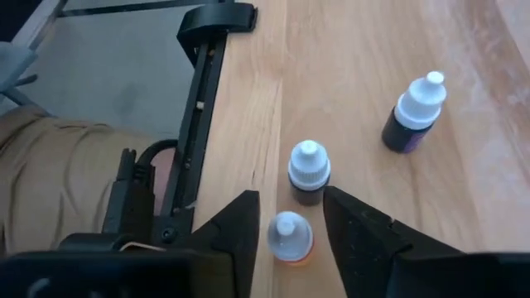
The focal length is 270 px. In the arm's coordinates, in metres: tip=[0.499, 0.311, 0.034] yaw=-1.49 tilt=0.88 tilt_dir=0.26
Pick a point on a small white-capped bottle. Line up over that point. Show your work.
Small white-capped bottle: at (290, 233)
Going straight down, the gripper lands at: (299, 214)
Gap right in the image ≈ 0.000 m
Gap up in the image ≈ -0.017 m
Image right, in the arm's axes = (cos(yaw), sin(yaw)) = (cos(-1.49), sin(-1.49)) = (0.081, -0.997)
Image up, in the arm's axes = (-sin(yaw), cos(yaw)) = (0.997, 0.081)
Move = gap right × image right + gap up × image up = 0.000 × (0.081, -0.997) + (-0.017) × (0.997, 0.081) = (-0.017, -0.001) m
Goal = tip + move = (0.499, 0.311) + (-0.017, -0.001) = (0.482, 0.310) m
Length of the move = √((-0.017)² + (-0.001)²) = 0.017 m
Lined up already (within 0.02 m)? 0.017 < 0.02, so yes
